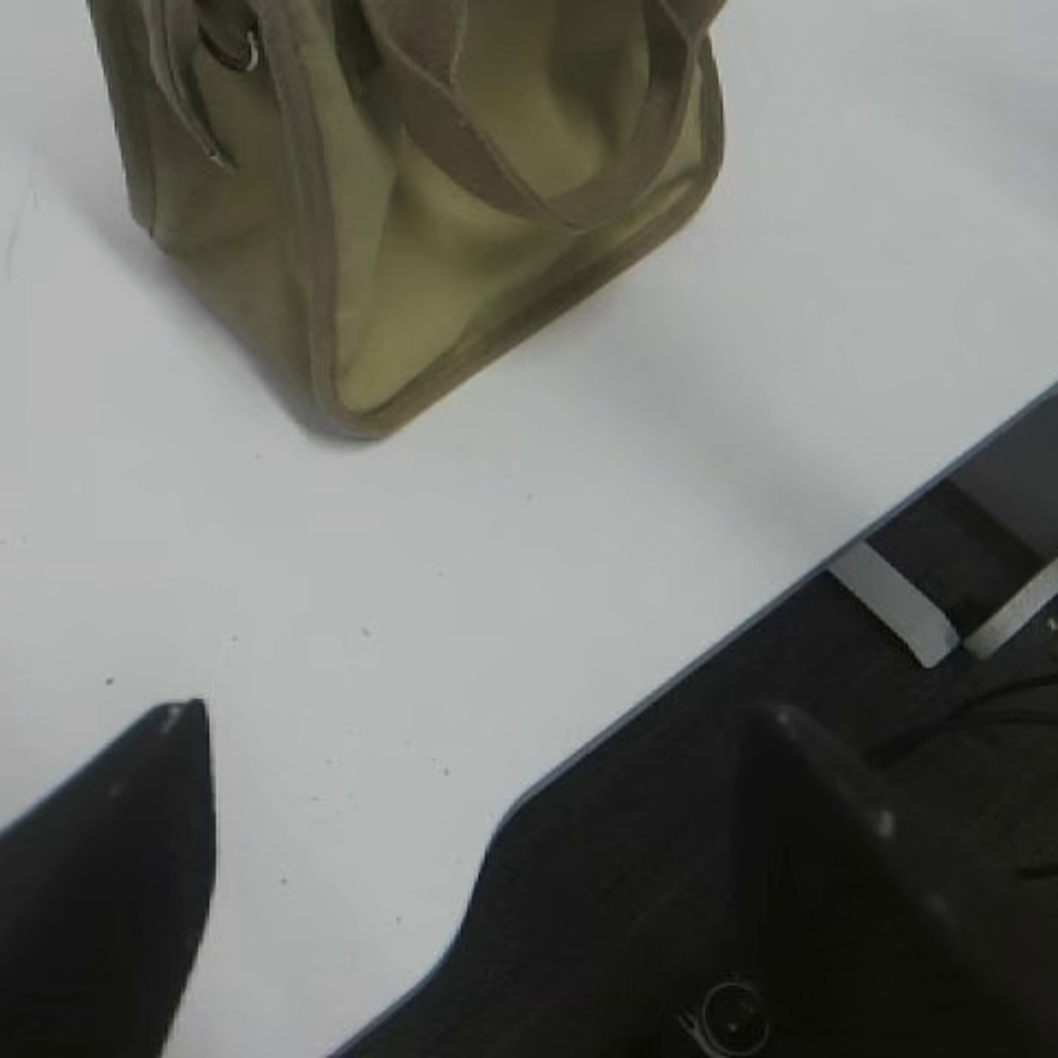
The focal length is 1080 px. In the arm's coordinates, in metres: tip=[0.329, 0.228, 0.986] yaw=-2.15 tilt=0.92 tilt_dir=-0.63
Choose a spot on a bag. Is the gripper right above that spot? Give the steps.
Bag: pixel (389, 181)
Where the gripper would land: (411, 1037)
Offset right in the image ≈ -0.018 m
Offset up in the image ≈ 0.254 m
Image right, in the arm's axes = (cos(yaw), sin(yaw)) = (cos(-2.15), sin(-2.15)) = (-0.547, -0.837)
Image up, in the arm's axes = (-sin(yaw), cos(yaw)) = (0.837, -0.547)
Move = offset right × image right + offset up × image up = -0.018 × (-0.547, -0.837) + 0.254 × (0.837, -0.547) = (0.222, -0.124) m
Target = tip + move = (0.329, 0.228) + (0.222, -0.124) = (0.551, 0.104) m
Distance to move = √(0.222² + (-0.124)²) = 0.254 m
Lined up (within 0.02 m)? 0.254 ≥ 0.02, so no
